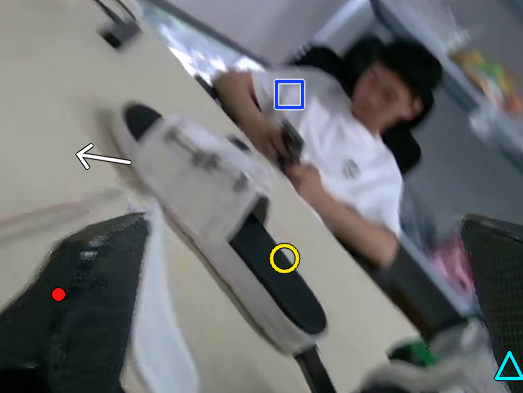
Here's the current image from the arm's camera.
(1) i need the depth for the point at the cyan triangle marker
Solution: I'd estimate 3.3 in.
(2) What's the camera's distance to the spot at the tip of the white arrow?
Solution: I'd estimate 13.4 in.
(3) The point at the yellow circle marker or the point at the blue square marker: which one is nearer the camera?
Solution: The point at the yellow circle marker is closest.
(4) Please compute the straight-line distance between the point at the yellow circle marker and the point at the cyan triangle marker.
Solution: Best guess: 13.8 in.
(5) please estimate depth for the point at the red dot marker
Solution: It's roughly 2.6 in from the lens.
